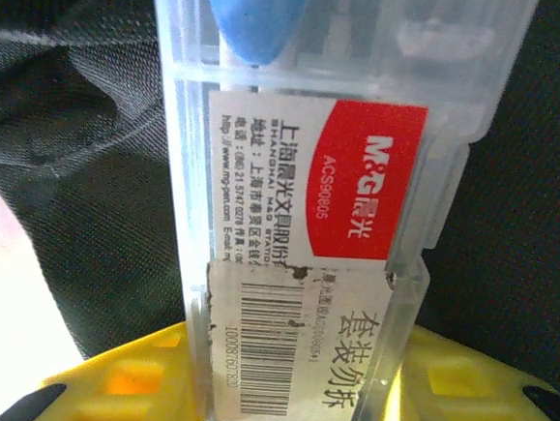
Which is nearer to the camera, would you say: point <446, 308> or point <419, 420>? Tell me briefly.
Out of point <446, 308> and point <419, 420>, closest to the camera is point <419, 420>.
Which of these is closer to the viewer: point <34, 314> or point <395, 359>? Tell me briefly.
Out of point <34, 314> and point <395, 359>, closest to the camera is point <395, 359>.
Please give distance of point <522, 13> from point <446, 308>. Give it in inches. Tell me briefly.
Point <446, 308> lies at a distance from point <522, 13> of about 3 in.
Work out how far point <257, 400> is from the camera's viewpoint. Give it in inches. Tell me briefly.
From where the picture was taken, point <257, 400> is about 3 in away.
Between point <522, 13> and point <46, 319>, what's closest to the camera? Tell me briefly.
In the depth comparison of point <522, 13> and point <46, 319>, the closer one is point <522, 13>.
I want to know how far point <257, 400> is from point <395, 359>. Give it in inches. Tell me briefly.
From point <257, 400> to point <395, 359> it is 1 in.
Determine the distance from point <34, 314> to point <419, 420>. Give it in inches. Tell me briefly.
The straight-line distance between point <34, 314> and point <419, 420> is 8 in.
